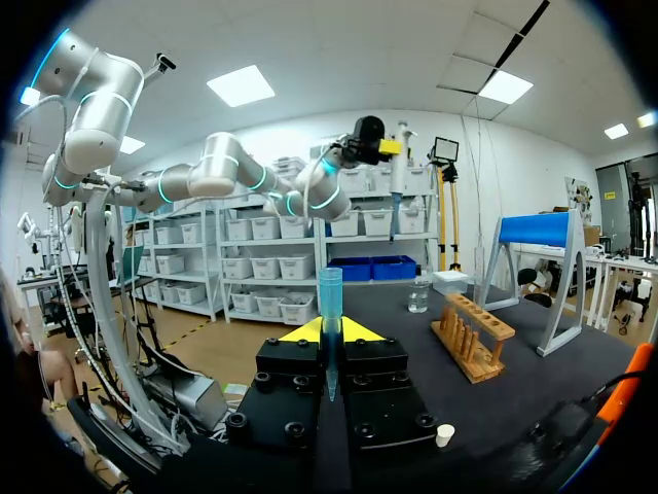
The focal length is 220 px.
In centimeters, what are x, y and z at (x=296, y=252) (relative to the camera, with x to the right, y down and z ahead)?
(-44.9, 14.8, 262.6)

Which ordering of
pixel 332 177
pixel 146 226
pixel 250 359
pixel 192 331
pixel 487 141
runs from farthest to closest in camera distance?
pixel 146 226
pixel 487 141
pixel 192 331
pixel 250 359
pixel 332 177

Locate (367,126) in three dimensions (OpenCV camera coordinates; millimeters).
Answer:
(76, -253, 430)

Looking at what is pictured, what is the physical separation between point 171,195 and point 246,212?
7.394 feet

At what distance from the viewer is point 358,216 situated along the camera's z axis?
2.053 meters

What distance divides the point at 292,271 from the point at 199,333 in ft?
4.177

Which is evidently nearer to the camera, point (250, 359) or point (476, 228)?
point (250, 359)

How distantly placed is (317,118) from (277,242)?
174.2cm

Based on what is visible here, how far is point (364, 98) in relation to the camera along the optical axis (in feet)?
7.365

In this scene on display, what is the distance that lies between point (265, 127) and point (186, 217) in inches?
70.78

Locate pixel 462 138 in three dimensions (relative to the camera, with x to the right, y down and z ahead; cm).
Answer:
(177.0, -140.1, 236.2)

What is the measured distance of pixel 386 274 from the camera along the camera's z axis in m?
1.957

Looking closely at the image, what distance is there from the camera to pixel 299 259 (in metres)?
2.120

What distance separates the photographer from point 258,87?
182.9cm

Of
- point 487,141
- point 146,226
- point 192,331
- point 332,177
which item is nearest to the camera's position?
point 332,177

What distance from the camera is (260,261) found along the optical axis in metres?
2.191

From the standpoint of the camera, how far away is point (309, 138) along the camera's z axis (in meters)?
2.605

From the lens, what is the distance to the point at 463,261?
2389 millimetres

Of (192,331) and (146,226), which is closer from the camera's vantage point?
(192,331)

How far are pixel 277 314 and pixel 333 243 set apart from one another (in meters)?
1.066

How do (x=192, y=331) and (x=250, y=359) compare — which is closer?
(x=250, y=359)

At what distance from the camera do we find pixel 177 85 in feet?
4.659

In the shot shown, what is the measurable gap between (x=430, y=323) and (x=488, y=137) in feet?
10.548
